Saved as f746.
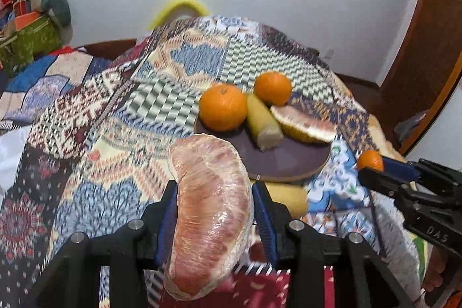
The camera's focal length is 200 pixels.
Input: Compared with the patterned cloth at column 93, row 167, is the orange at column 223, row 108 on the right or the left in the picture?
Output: right
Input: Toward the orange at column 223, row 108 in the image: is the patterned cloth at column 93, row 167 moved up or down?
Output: up
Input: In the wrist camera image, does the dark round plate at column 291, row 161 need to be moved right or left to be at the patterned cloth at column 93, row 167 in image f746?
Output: left
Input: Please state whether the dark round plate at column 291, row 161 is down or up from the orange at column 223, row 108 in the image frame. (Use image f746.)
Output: down
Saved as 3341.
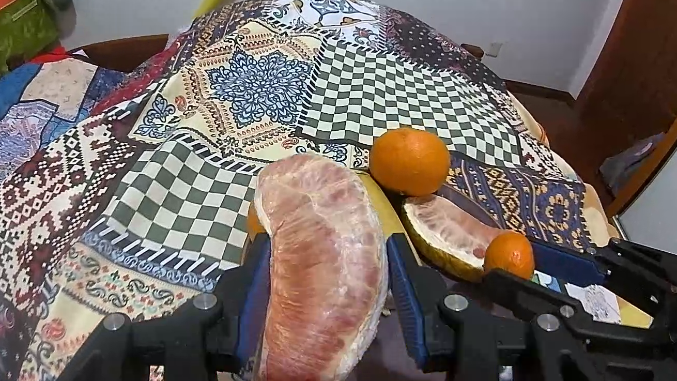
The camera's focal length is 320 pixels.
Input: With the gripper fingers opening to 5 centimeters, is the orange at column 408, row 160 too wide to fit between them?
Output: Yes.
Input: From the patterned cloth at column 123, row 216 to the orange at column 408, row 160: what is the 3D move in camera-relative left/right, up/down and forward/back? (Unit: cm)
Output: 19.7 to the right, then 3.9 up, then 3.7 forward
